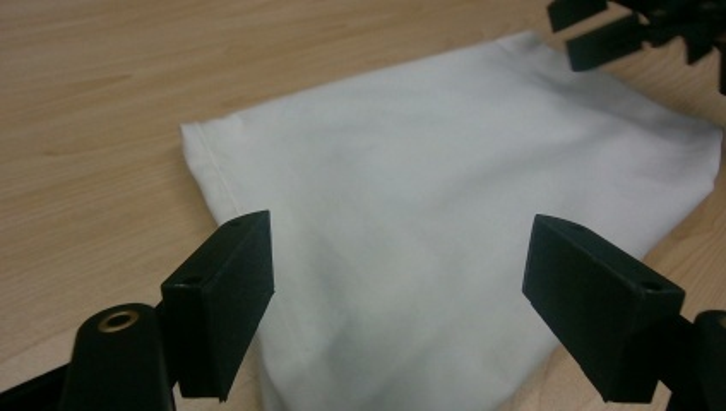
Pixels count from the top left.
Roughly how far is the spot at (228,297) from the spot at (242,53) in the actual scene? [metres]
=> around 0.240 metres
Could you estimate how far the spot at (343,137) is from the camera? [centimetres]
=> around 19.8 centimetres
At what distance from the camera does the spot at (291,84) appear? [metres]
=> around 0.251 metres
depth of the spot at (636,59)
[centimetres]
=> around 37.1 centimetres
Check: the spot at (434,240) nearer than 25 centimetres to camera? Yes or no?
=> yes
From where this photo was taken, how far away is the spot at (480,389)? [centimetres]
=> around 13.7 centimetres
